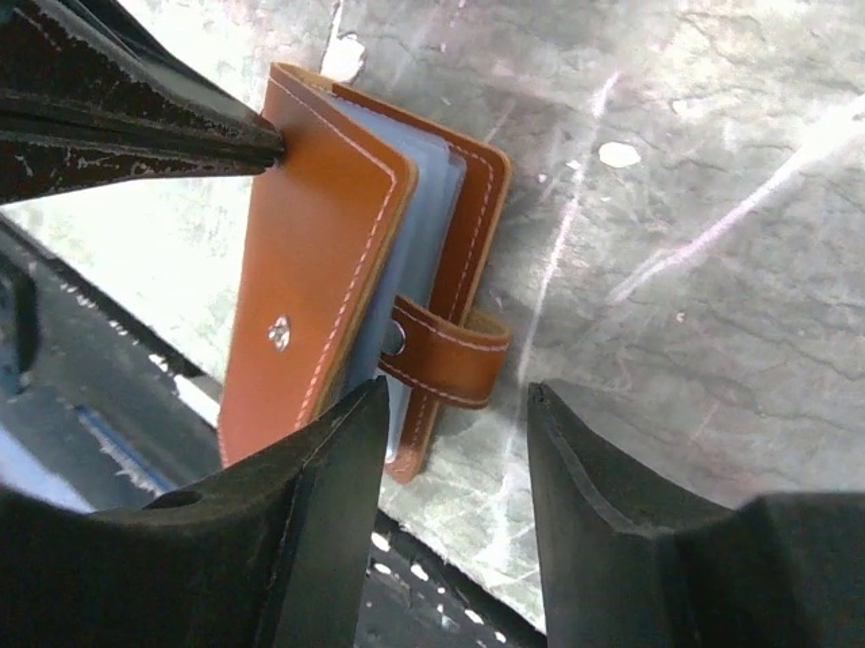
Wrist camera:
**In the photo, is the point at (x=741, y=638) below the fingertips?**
Yes

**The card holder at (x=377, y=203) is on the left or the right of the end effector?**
Left

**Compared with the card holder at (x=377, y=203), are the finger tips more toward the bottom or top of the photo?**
Bottom

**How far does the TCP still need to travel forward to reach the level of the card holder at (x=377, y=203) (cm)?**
0.8 cm

